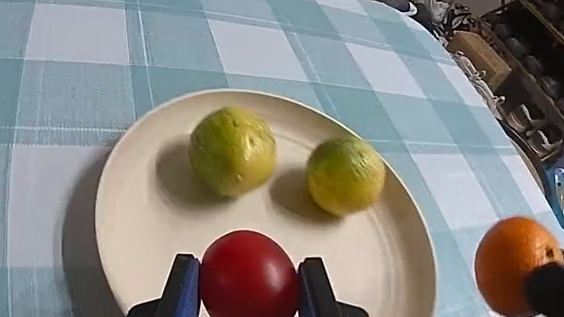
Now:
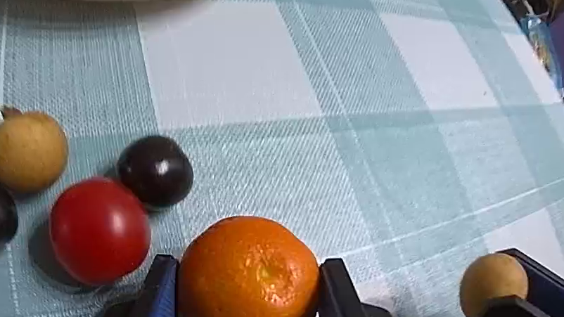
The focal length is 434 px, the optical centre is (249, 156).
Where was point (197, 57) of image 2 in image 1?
out of view
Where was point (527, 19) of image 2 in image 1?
[553, 173]
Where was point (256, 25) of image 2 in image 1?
out of view
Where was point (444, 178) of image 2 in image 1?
out of view
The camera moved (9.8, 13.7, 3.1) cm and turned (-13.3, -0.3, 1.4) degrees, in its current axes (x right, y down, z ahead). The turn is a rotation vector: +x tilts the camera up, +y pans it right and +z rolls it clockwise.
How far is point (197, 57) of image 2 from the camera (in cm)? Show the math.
Match in image 1: out of view, so can't triangulate
Estimated depth: about 19.0 cm
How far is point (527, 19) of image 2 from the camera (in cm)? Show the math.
Match in image 1: (553, 173)
Lens distortion: too large to triangulate
Estimated depth: about 79.5 cm
